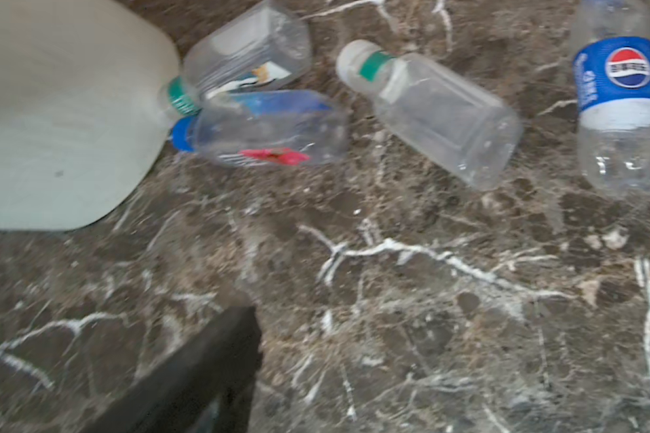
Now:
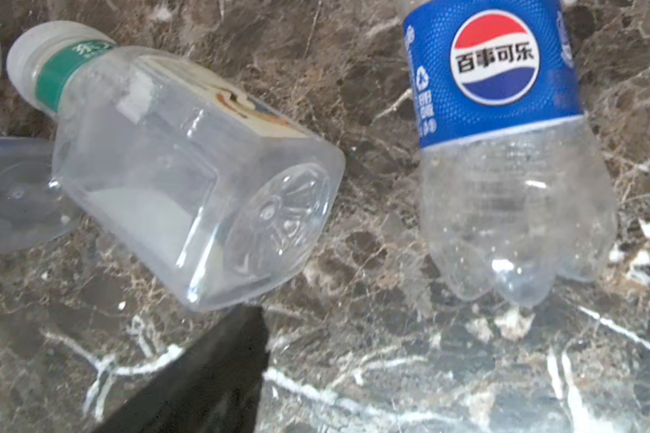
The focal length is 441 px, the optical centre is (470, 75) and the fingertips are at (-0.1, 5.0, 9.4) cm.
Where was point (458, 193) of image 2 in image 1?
[604, 136]
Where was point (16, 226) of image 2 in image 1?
[324, 143]
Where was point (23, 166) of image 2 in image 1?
[330, 113]
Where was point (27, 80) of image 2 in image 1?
[353, 65]
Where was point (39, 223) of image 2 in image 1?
[330, 148]
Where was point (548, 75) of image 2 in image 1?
out of view
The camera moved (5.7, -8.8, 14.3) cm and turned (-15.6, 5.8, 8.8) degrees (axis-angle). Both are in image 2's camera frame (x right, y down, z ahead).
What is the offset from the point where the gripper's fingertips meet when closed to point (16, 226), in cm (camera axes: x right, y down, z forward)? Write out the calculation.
Match in image 1: (324, 143)
Lens distortion: small
With the camera's turn undone = (324, 143) rotated by (15.6, -5.8, -8.8) degrees = (278, 49)
Parallax in x = 278 − 16 = 262 px
Pixels from centre = 278 − 470 = -192 px
Depth = (focal length × move right − pixels from centre × move ahead) ÷ parallax = (441 × 5.7 − (-192) × 14.3) ÷ 262 = (2513.7 − (-2745.6)) ÷ 262 = 5259.3 ÷ 262 = 20.1 cm
Right of the camera ≈ -20.8 cm
Down from the camera ≈ 6.5 cm
Offset = (right, down, depth) − fingertips = (-20.8, 6.5, 20.1) − (-0.1, 5.0, 9.4) = (-20.7, 1.5, 10.7) cm
Would the fingertips close on that exact spot? no
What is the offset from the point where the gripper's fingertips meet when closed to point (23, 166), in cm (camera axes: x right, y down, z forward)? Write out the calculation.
Match in image 1: (330, 113)
Lens distortion: small
With the camera's turn undone = (330, 113) rotated by (15.6, -5.8, -8.8) degrees = (276, 17)
Parallax in x = 276 − 23 = 253 px
Pixels from centre = 276 − 470 = -194 px
Depth = (focal length × move right − pixels from centre × move ahead) ÷ parallax = (441 × 5.7 − (-194) × 14.3) ÷ 253 = (2513.7 − (-2774.2)) ÷ 253 = 5287.9 ÷ 253 = 20.9 cm
Right of the camera ≈ -21.3 cm
Down from the camera ≈ 4.0 cm
Offset = (right, down, depth) − fingertips = (-21.3, 4.0, 20.9) − (-0.1, 5.0, 9.4) = (-21.2, -1.0, 11.5) cm
Would the fingertips close on that exact spot? no
